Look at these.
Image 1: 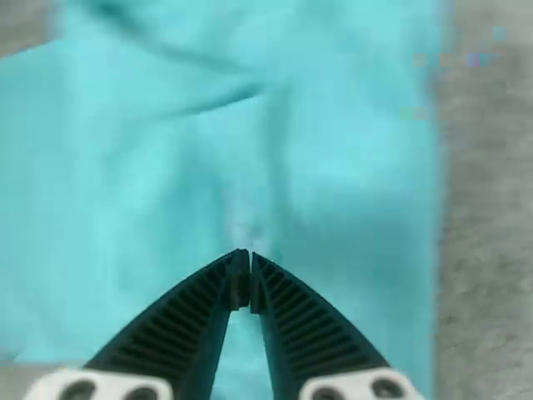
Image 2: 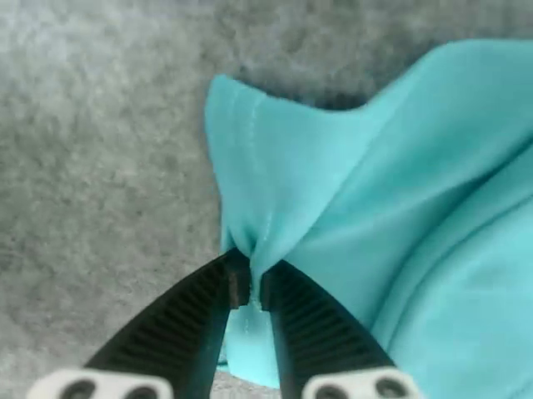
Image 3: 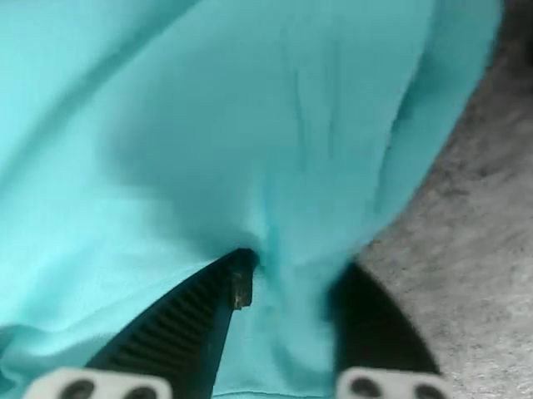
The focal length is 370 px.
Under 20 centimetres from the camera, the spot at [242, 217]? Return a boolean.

True

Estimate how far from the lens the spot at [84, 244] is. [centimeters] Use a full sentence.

The spot at [84, 244] appears at a camera distance of 12.3 centimetres.

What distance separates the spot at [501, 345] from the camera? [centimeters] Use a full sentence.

The spot at [501, 345] is at a depth of 15.0 centimetres.

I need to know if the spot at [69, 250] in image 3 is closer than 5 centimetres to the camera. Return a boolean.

False

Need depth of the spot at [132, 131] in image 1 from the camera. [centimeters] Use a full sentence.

The estimated depth of the spot at [132, 131] in image 1 from the camera is 14.4 centimetres.

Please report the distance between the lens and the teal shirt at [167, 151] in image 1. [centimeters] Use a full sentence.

Relative to the camera, the teal shirt at [167, 151] in image 1 sits at a depth of 14.7 centimetres.

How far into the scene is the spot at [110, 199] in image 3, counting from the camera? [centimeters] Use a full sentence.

The camera is separated from the spot at [110, 199] in image 3 by 11.6 centimetres.

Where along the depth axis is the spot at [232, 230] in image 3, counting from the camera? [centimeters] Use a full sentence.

The spot at [232, 230] in image 3 sits 12.3 centimetres from the camera.

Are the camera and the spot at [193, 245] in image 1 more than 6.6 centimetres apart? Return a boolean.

True

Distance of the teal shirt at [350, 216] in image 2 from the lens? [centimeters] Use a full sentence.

The distance from the camera to the teal shirt at [350, 216] in image 2 comes out to 10.9 centimetres.

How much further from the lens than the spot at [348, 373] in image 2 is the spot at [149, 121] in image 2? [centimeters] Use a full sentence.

How much farther the spot at [149, 121] in image 2 is than the spot at [348, 373] in image 2 from the camera: 2.1 centimetres.

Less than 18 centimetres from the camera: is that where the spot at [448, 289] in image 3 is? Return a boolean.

True

